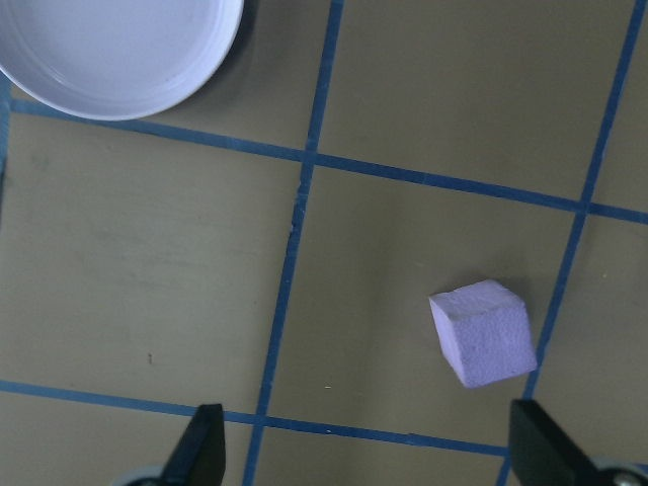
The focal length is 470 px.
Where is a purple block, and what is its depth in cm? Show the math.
Location: (480, 318)
Edge pixels: (471, 284), (498, 380)
Apparent span = sqrt((498 - 471)^2 + (380 - 284)^2) = 100 px
True span ≈ 8.1 cm
Depth = focal length * true span / apparent span = 470 * 8.1 / 100 = 38.1 cm
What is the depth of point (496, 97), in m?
0.38
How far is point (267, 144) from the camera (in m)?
0.38
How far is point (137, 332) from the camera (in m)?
0.40
